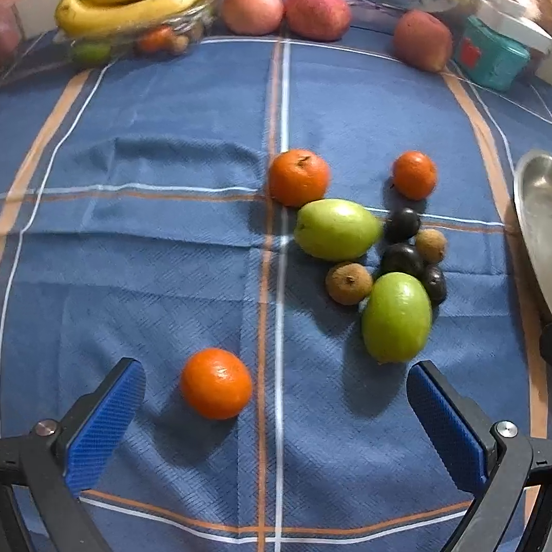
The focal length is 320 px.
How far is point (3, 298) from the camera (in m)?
0.17
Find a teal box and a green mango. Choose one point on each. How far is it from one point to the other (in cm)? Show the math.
Teal box: at (492, 58), depth ~ 26.5 cm
Green mango: at (335, 229), depth ~ 17.4 cm
Gap across the image ~ 35.3 cm
Depth gap = 26.5 - 17.4 = 9.1 cm
Straight-line distance = sqrt(gap across the image**2 + depth gap**2) = sqrt(35.3**2 + 9.1**2) = 36.5 cm
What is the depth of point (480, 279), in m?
0.20
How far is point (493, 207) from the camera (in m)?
0.23
